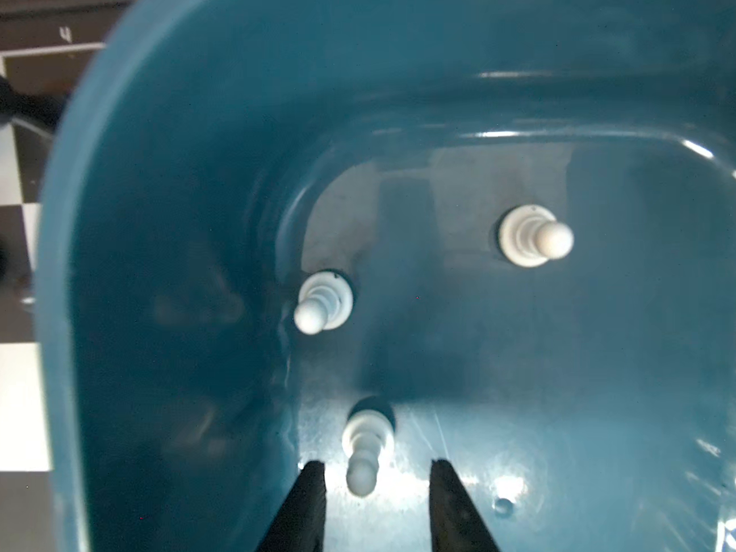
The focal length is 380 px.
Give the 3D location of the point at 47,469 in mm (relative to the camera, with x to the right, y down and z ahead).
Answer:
(-92, 52, 114)

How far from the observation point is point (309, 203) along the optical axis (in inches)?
4.32

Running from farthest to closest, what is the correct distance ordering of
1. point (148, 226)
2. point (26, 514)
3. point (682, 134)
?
point (26, 514) > point (682, 134) > point (148, 226)

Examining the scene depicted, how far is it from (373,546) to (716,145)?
0.146m

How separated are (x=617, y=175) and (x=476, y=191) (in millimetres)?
38

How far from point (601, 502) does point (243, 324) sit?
117 mm

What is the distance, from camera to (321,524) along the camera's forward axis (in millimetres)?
91

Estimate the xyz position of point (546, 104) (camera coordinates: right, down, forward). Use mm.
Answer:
(45, -40, 94)

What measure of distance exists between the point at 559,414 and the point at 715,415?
0.143 feet

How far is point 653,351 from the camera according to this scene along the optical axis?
0.356 ft

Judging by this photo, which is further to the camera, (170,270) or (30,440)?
(30,440)

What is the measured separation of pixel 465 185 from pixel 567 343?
0.171 ft

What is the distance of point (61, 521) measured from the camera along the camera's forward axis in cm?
6.0

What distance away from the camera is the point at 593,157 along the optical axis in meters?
0.101

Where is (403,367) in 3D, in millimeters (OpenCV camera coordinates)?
(11, 25, 116)

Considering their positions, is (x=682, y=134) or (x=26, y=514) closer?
(x=682, y=134)

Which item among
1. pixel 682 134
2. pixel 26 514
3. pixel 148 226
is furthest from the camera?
pixel 26 514

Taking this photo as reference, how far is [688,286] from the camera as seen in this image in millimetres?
105

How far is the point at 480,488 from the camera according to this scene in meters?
0.120

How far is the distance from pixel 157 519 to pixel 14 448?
0.244ft

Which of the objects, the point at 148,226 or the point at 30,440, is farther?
the point at 30,440

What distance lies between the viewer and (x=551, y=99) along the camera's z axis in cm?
9.2

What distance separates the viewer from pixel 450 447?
119 mm
